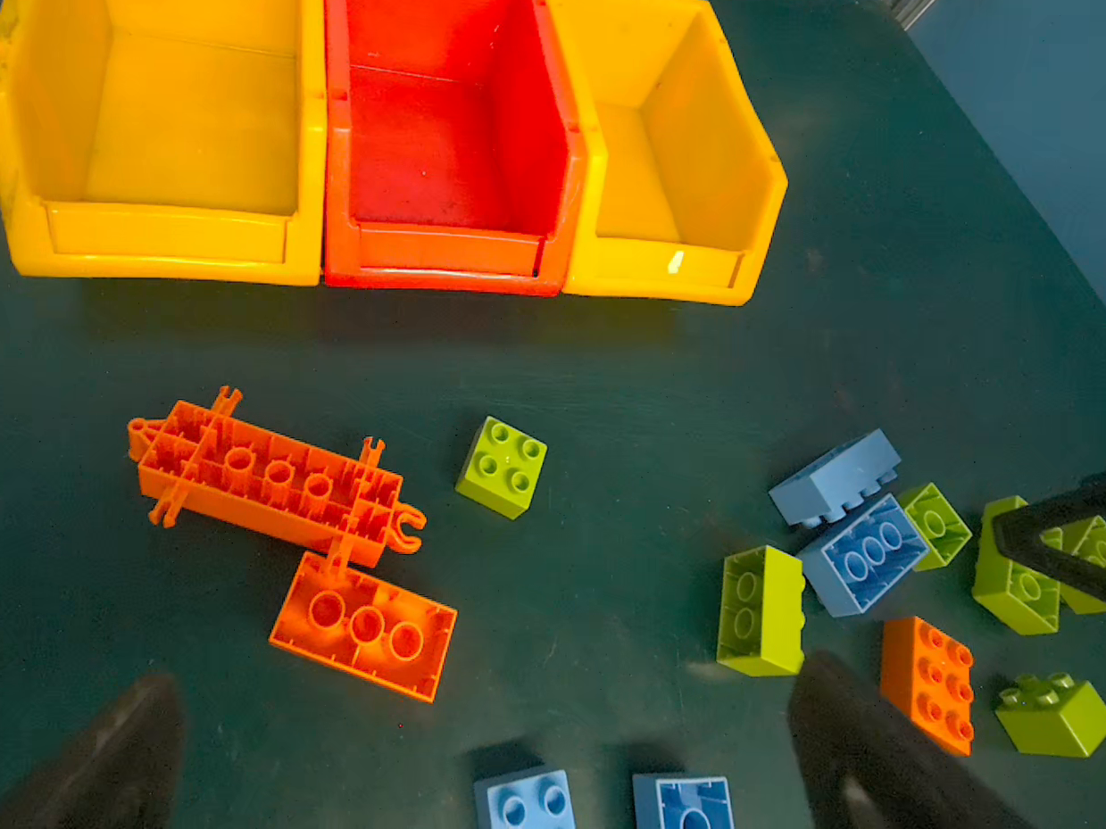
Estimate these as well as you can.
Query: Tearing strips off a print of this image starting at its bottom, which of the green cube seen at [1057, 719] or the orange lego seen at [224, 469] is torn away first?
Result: The green cube
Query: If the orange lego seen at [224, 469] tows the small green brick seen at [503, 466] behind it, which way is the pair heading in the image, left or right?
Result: Left
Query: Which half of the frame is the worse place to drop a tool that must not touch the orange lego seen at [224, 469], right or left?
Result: Left
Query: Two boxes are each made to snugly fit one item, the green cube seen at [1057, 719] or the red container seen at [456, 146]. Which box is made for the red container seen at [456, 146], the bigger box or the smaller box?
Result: The bigger box
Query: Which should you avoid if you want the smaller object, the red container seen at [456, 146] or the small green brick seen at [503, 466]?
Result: The red container
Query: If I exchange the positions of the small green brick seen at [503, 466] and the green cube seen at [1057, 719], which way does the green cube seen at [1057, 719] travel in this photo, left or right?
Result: Left
